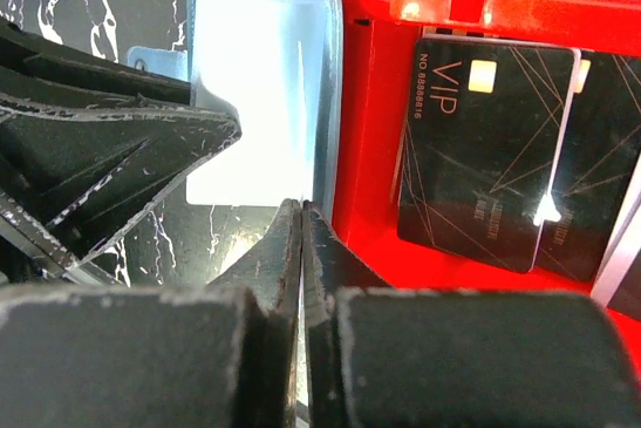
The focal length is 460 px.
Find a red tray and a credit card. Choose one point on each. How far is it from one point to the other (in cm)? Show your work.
Red tray: at (456, 6), depth ≈ 10.1 cm
Credit card: at (489, 97), depth ≈ 16.4 cm
Difference in the image plane ≈ 3.4 cm
Depth difference = 16.4 − 10.1 = 6.3 cm
Total distance = √(difference in the image plane² + depth difference²) = √(3.4² + 6.3²) = 7.2 cm
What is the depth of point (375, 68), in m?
0.154
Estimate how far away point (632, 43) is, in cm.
8.7
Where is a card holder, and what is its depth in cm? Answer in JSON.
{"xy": [265, 39], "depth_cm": 17.8}
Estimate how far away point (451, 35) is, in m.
0.166
